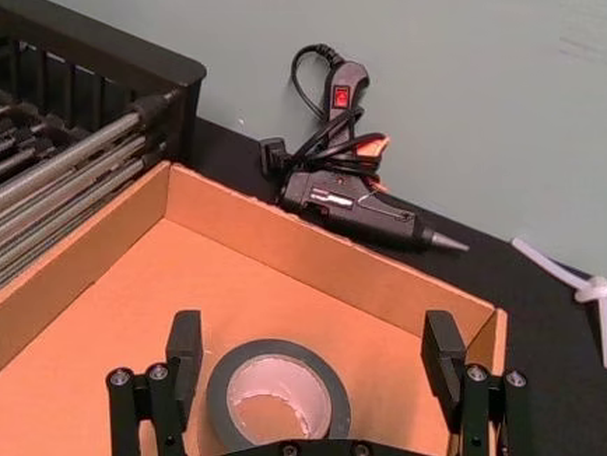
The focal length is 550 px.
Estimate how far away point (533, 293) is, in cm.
35.0
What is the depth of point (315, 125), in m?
0.405
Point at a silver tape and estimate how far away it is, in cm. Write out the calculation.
Pixel: (277, 389)
Opposite edges: (208, 400), (341, 383)
Size in pixels = sqrt((341 - 208)^2 + (400 - 383)^2) = 134 px
Actual size: about 5.5 cm
Distance = focal length * actual size / size in pixels = 550 * 5.5 / 134 = 22.6 cm
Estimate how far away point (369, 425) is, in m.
0.248
